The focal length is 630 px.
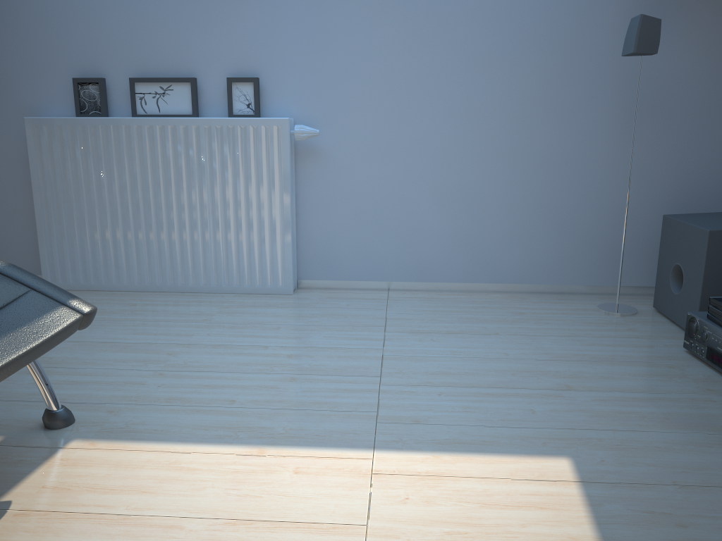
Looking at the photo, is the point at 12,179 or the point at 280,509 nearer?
the point at 280,509

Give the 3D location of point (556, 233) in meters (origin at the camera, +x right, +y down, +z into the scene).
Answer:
(0.90, -0.17, 2.88)

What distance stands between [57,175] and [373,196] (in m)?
1.44

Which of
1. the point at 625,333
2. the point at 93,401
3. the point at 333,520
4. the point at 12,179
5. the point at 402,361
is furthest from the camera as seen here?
the point at 12,179

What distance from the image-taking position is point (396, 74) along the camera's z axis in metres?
2.77

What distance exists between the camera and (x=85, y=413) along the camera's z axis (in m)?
1.70

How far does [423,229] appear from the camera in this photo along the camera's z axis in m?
2.92

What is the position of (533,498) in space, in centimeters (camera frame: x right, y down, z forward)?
(36, 48, 131)

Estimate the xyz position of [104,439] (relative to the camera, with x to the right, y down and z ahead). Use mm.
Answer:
(-637, 420, 1554)

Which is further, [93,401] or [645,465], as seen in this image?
[93,401]

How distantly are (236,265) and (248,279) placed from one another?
0.09 metres

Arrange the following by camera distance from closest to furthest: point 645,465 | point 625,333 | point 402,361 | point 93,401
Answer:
point 645,465, point 93,401, point 402,361, point 625,333

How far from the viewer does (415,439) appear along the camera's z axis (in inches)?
61.2

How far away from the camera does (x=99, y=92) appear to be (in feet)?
9.28

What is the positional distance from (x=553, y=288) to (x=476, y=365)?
41.9 inches

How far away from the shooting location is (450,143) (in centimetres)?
282

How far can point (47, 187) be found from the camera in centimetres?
286

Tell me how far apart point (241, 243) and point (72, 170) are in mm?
833

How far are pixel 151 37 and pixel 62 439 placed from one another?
1.94 metres

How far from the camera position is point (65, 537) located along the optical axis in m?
1.18

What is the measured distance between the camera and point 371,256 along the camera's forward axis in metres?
2.96

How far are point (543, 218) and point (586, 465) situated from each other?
1619mm

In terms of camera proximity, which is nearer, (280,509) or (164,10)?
(280,509)
